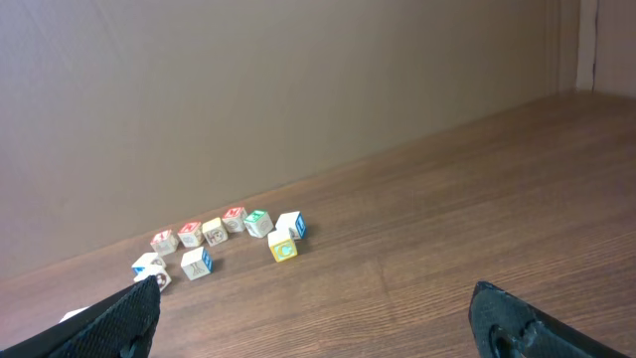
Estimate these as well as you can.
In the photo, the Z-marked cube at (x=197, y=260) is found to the left of the gripper.
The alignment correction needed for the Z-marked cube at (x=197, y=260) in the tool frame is 16 centimetres left and 21 centimetres down.
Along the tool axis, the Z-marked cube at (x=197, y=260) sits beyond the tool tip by 28 centimetres.
